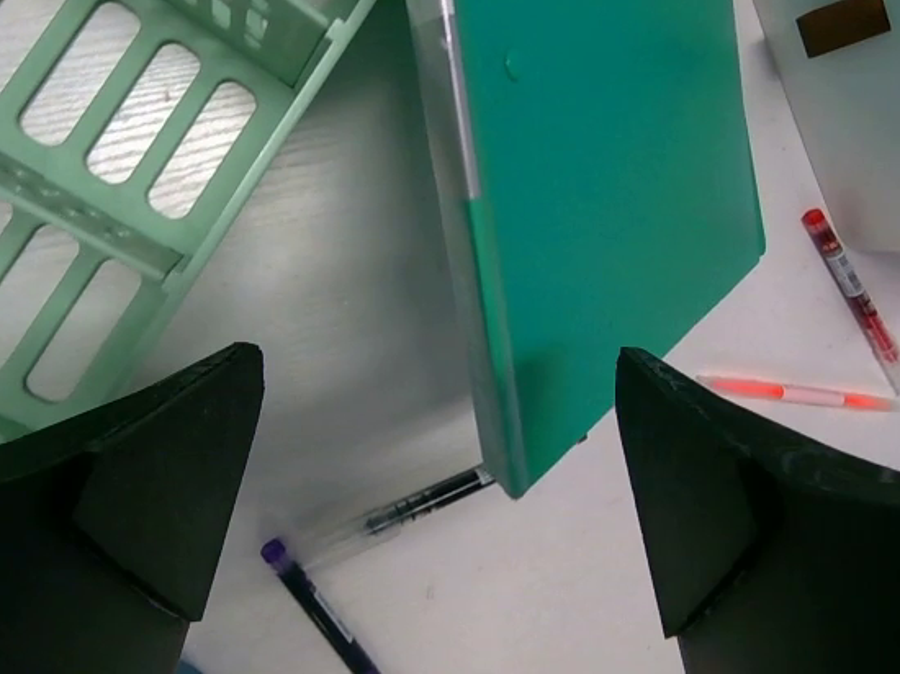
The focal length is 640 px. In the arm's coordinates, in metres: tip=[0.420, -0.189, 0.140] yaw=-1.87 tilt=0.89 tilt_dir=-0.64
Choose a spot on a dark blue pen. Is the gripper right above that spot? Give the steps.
Dark blue pen: at (292, 575)
Spot straight below the gripper: (330, 310)
Error right in the image ≈ -0.017 m
Error up in the image ≈ -0.111 m
Image right, in the arm's axes = (cos(yaw), sin(yaw)) = (cos(-1.87), sin(-1.87)) = (-0.295, -0.956)
Image up, in the arm's axes = (-sin(yaw), cos(yaw)) = (0.956, -0.295)
Move = error right × image right + error up × image up = -0.017 × (-0.295, -0.956) + (-0.111) × (0.956, -0.295) = (-0.101, 0.049) m
New position = tip + move = (0.420, -0.189) + (-0.101, 0.049) = (0.319, -0.140) m
Length of the move = √((-0.101)² + 0.049²) = 0.112 m
Lined up (within 0.02 m)? 0.112 ≥ 0.02, so no
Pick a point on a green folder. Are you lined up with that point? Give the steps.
Green folder: at (571, 10)
Spot straight below the gripper: (330, 310)
Error right in the image ≈ 0.050 m
Error up in the image ≈ 0.094 m
Image right, in the arm's axes = (cos(yaw), sin(yaw)) = (cos(-1.87), sin(-1.87)) = (-0.295, -0.956)
Image up, in the arm's axes = (-sin(yaw), cos(yaw)) = (0.956, -0.295)
Move = error right × image right + error up × image up = 0.050 × (-0.295, -0.956) + 0.094 × (0.956, -0.295) = (0.075, -0.076) m
New position = tip + move = (0.420, -0.189) + (0.075, -0.076) = (0.495, -0.265) m
Length of the move = √(0.075² + (-0.076)²) = 0.107 m
Lined up (within 0.02 m)? 0.107 ≥ 0.02, so no
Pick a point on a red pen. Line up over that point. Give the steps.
Red pen: at (887, 354)
Spot straight below the gripper: (330, 310)
Error right in the image ≈ 0.331 m
Error up in the image ≈ -0.036 m
Image right, in the arm's axes = (cos(yaw), sin(yaw)) = (cos(-1.87), sin(-1.87)) = (-0.295, -0.956)
Image up, in the arm's axes = (-sin(yaw), cos(yaw)) = (0.956, -0.295)
Move = error right × image right + error up × image up = 0.331 × (-0.295, -0.956) + (-0.036) × (0.956, -0.295) = (-0.132, -0.306) m
New position = tip + move = (0.420, -0.189) + (-0.132, -0.306) = (0.288, -0.495) m
Length of the move = √((-0.132)² + (-0.306)²) = 0.333 m
Lined up to begin with (within 0.02 m)? 0.333 ≥ 0.02, so no
